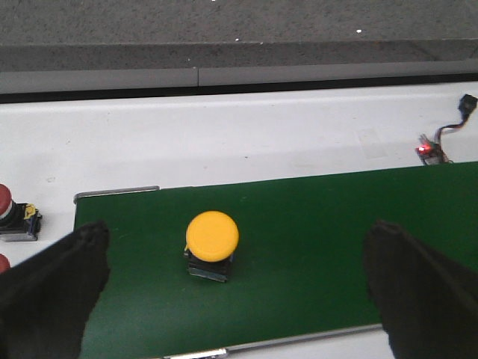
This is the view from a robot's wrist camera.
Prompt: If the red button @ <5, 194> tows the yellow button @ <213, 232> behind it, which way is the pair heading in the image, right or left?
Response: Left

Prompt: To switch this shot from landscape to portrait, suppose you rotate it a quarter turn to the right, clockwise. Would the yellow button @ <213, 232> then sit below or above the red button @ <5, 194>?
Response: Below

